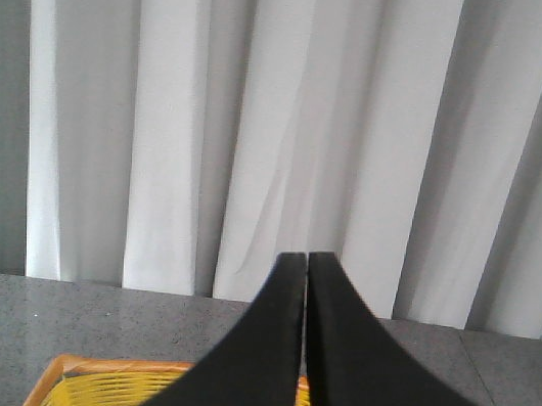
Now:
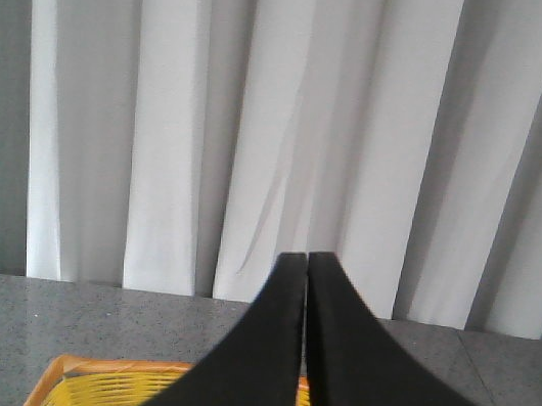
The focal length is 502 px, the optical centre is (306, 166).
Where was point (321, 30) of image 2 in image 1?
[321, 29]
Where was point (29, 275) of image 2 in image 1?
[28, 275]
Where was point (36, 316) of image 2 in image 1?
[35, 316]
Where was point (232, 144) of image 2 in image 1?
[232, 144]
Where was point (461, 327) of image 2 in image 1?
[462, 327]
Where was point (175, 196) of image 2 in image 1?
[175, 196]
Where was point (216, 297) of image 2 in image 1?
[216, 296]
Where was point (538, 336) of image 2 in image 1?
[538, 336]
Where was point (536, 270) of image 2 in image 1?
[536, 270]
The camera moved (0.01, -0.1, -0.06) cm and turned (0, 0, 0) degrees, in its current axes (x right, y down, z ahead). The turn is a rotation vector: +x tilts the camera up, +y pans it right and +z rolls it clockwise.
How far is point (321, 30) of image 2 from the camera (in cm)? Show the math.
Same point in image 1: (321, 29)
Lens distortion: small
With the camera's turn undone = (321, 29) rotated by (0, 0, 0) degrees = (321, 29)
Shift in y = 29 − 30 = -1 px, too small to triangulate
Depth ≈ 62.5 cm
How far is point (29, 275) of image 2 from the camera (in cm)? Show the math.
Same point in image 1: (28, 275)
Lens distortion: small
With the camera's turn undone = (28, 275) rotated by (0, 0, 0) degrees = (28, 275)
Shift in x = 28 − 29 = -1 px, too small to triangulate
Depth ≈ 73.2 cm
